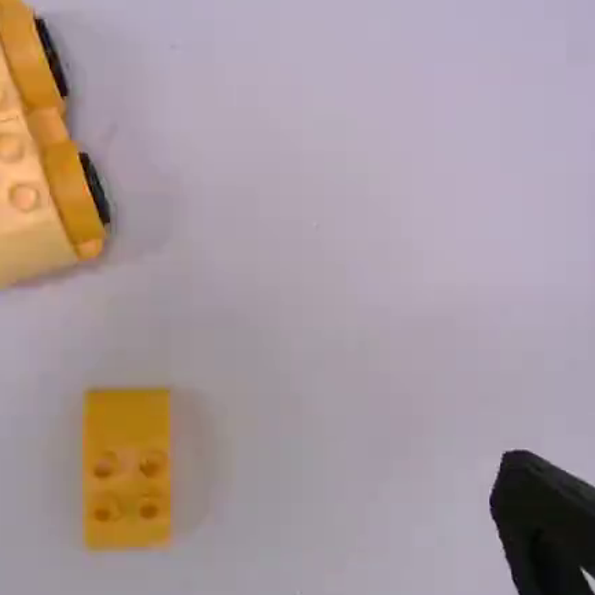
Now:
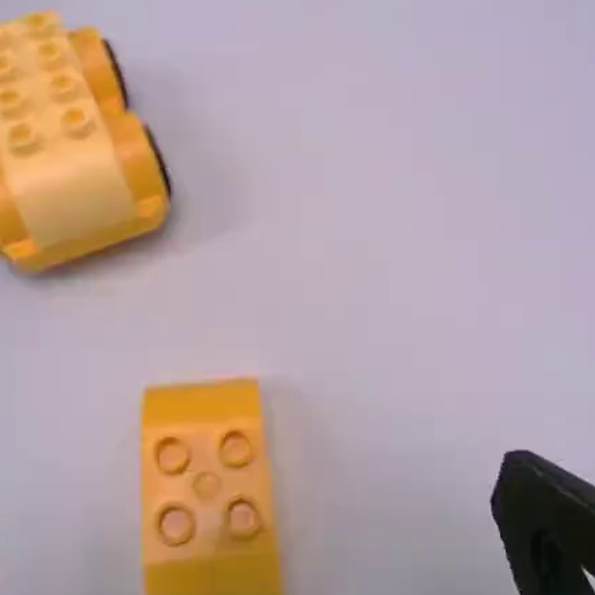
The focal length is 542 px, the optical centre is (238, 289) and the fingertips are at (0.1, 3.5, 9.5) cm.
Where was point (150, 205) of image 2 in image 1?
[89, 247]
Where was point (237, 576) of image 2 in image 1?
[144, 534]
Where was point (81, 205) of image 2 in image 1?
[24, 256]
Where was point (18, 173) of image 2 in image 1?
out of view
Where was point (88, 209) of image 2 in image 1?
[31, 259]
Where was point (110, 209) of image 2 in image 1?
[51, 256]
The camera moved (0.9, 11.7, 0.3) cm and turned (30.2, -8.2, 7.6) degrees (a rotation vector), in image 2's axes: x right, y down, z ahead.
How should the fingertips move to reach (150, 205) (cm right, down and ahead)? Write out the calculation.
Match in image 1: (89, 247)
Lens distortion: small
With the camera's turn undone = (89, 247) rotated by (-30.2, 8.2, -7.6) degrees = (175, 565)
Parallax in y = 565 − 205 = 360 px
Pixels from centre = 565 − 289 = 276 px
Depth = (focal length × move down − pixels from centre × move ahead) ÷ parallax = (542 × 11.7 − 276 × 0.3) ÷ 360 = (6341.4 − 82.8) ÷ 360 = 6258.6 ÷ 360 = 17.4 cm
Right of the camera = (x − centre x) × depth ÷ focal length = (150 − 238) × 17.4 ÷ 542 = -2.8 cm
Down from the camera = (y − centre y) × depth ÷ focal length = (205 − 289) × 17.4 ÷ 542 = -2.7 cm
Offset = (right, down, depth) − fingertips = (-2.8, -2.7, 17.4) − (0.1, 3.5, 9.5) = (-2.9, -6.2, 7.9) cm
Between the fingers? no
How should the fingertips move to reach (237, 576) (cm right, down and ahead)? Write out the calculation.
Match in image 1: (144, 534)
Lens distortion: small
With the camera's turn undone = (144, 534) rotated by (-30.2, 8.2, -7.6) degrees = (272, 1053)
Parallax in y = 1053 − 576 = 477 px
Pixels from centre = 1053 − 289 = 764 px
Depth = (focal length × move down − pixels from centre × move ahead) ÷ parallax = (542 × 11.7 − 764 × 0.3) ÷ 477 = (6341.4 − 229.2) ÷ 477 = 6112.2 ÷ 477 = 12.8 cm
Right of the camera = (x − centre x) × depth ÷ focal length = (237 − 238) × 12.8 ÷ 542 = 0.0 cm
Down from the camera = (y − centre y) × depth ÷ focal length = (576 − 289) × 12.8 ÷ 542 = 6.8 cm
Offset = (right, down, depth) − fingertips = (0.0, 6.8, 12.8) − (0.1, 3.5, 9.5) = (-0.1, 3.3, 3.3) cm
Between the fingers? no
